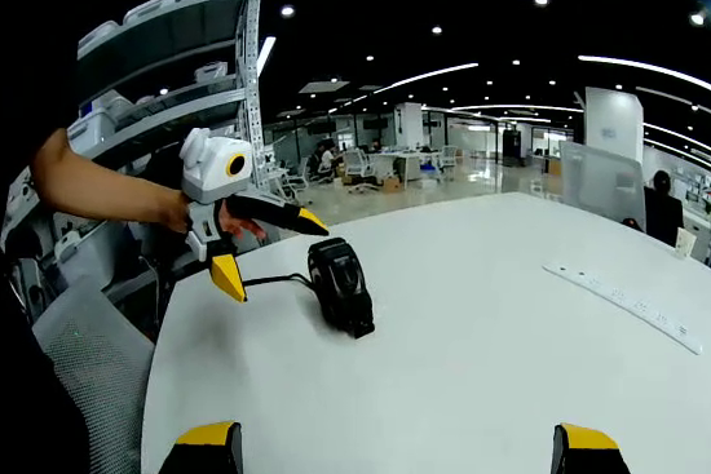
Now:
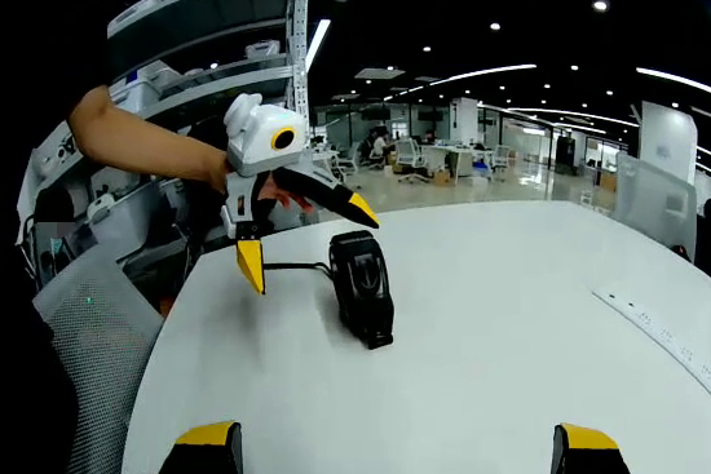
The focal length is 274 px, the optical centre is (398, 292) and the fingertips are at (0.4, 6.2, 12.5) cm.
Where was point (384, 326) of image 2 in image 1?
[366, 317]
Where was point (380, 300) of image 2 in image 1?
[359, 295]
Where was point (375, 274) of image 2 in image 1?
[353, 273]
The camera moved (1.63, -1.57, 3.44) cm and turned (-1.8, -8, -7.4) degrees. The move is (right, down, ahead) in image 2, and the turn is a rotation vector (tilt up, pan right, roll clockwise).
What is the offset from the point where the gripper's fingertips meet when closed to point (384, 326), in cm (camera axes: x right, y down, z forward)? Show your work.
Same point in image 1: (366, 317)
Lens distortion: small
With the camera's turn undone = (366, 317) rotated by (1.8, 8, 7.4) degrees = (402, 306)
Shift in y = 306 - 326 = -20 px
Pixels from centre = 306 - 292 = 14 px
Depth = (focal length * move down - pixels from centre * move ahead) / shift = (274 * (-1.57) - 14 * 3.44) / (-20) = (-430.18 - 48.16) / (-20) = -478.34 / (-20) = 23.9 cm
Right of the camera = (x - centre x) * depth / focal length = (384 - 398) * 23.9 / 274 = -1.2 cm
Down from the camera = (y - centre y) * depth / focal length = (326 - 292) * 23.9 / 274 = 3.0 cm
From the fingertips = (right, down, depth) - fingertips = (-1.2, 3.0, 23.9) - (0.4, 6.2, 12.5) = (-1.6, -3.2, 11.4) cm
Between the fingers? no
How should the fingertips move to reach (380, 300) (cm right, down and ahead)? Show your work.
Same point in image 1: (359, 295)
Lens distortion: small
With the camera's turn undone = (359, 295) rotated by (1.8, 8, 7.4) degrees = (398, 284)
Shift in x = 398 - 380 = 18 px
Pixels from centre = 398 - 398 = 0 px
Depth = (focal length * move right - pixels from centre * move ahead) / shift = (274 * 1.63 - 0 * 3.44) / 18 = (446.62 - 0) / 18 = 446.62 / 18 = 24.8 cm
Right of the camera = (x - centre x) * depth / focal length = (380 - 398) * 24.8 / 274 = -1.6 cm
Down from the camera = (y - centre y) * depth / focal length = (300 - 292) * 24.8 / 274 = 0.7 cm
From the fingertips = (right, down, depth) - fingertips = (-1.6, 0.7, 24.8) - (0.4, 6.2, 12.5) = (-2.0, -5.5, 12.3) cm
Between the fingers? no
